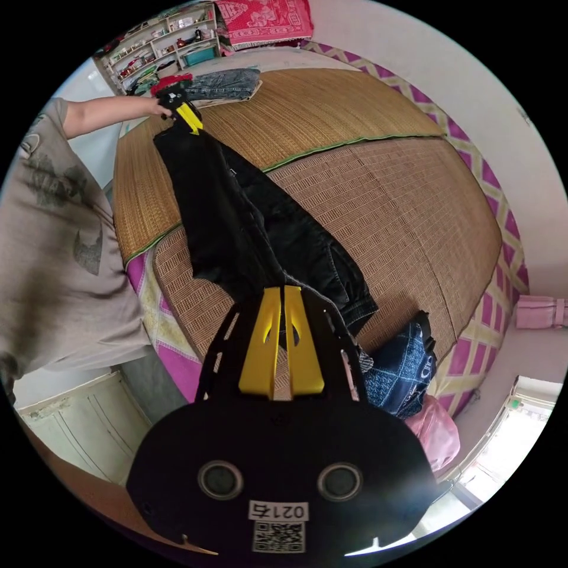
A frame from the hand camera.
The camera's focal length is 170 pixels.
the point at (349, 229) depth value:
410 millimetres
depth of the point at (360, 314):
373 millimetres
depth of the point at (391, 287):
408 millimetres
3D distance between the point at (226, 271) and the point at (360, 314):
331 millimetres
depth at the point at (175, 235):
391 millimetres
d(the point at (175, 235), the point at (349, 229)):
477 millimetres
